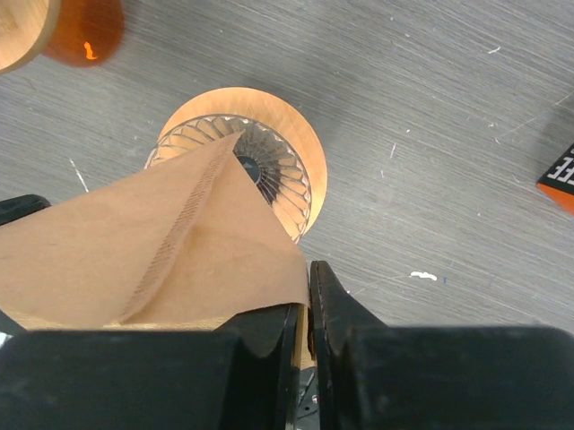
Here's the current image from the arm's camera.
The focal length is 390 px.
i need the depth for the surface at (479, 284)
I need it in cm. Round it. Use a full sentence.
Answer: The distance between the lens and the surface at (479, 284) is 44 cm.
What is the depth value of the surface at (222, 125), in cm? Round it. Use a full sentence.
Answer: In camera coordinates, the surface at (222, 125) has a depth of 22 cm.
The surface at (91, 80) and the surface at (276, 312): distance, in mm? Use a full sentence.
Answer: distance from the surface at (91, 80) to the surface at (276, 312) is roughly 389 mm
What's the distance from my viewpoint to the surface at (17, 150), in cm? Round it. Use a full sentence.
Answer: The z-distance from the camera to the surface at (17, 150) is 42 cm.
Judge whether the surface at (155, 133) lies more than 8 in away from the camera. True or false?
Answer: True.
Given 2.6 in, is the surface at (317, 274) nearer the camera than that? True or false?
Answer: False.
